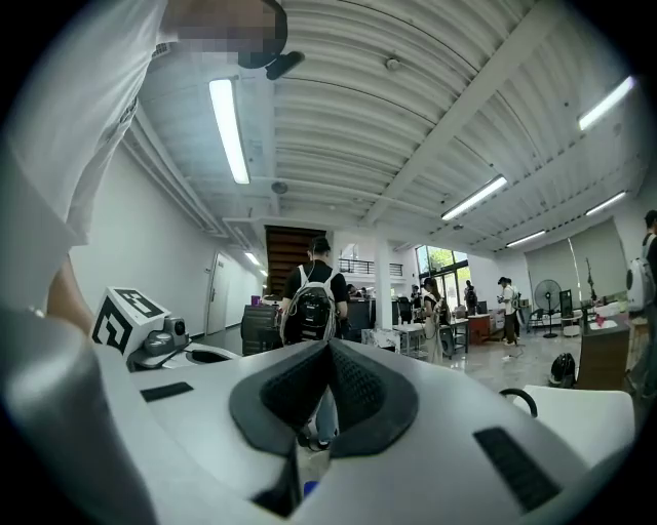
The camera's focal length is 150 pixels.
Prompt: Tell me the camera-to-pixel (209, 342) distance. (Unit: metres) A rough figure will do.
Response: 2.6 meters

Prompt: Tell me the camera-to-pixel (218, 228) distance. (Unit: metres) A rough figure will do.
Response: 2.6 meters

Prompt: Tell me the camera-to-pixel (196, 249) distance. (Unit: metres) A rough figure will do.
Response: 2.5 meters

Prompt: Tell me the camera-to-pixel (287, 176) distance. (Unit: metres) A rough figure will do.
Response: 2.0 meters

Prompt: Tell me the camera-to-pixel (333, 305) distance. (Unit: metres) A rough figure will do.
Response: 1.0 meters

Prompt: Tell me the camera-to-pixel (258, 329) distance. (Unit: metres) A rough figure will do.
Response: 1.7 meters

